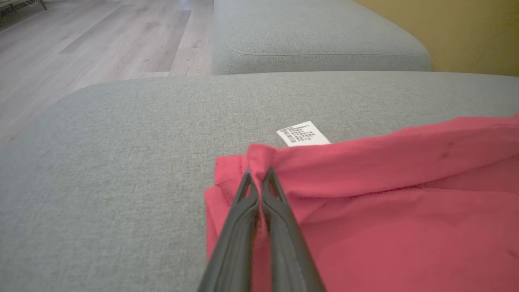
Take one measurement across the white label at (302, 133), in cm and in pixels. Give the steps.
Physical span ≈ 4.0 cm
Edge pixels: (278, 135), (321, 132)
Span in pixels = √((321 - 278)² + (135 - 132)²) = 43 px
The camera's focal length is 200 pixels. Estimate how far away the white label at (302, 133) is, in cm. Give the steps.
Distance from the camera = focal length · physical span / span in pixels = 200 · 4.0 / 43 = 18.6 cm
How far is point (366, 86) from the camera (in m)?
0.256
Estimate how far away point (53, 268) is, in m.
0.108
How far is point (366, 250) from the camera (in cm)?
11.9
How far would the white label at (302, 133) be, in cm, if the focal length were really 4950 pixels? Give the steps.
Distance from the camera = focal length · physical span / span in pixels = 4950 · 4.0 / 43 = 460.5 cm
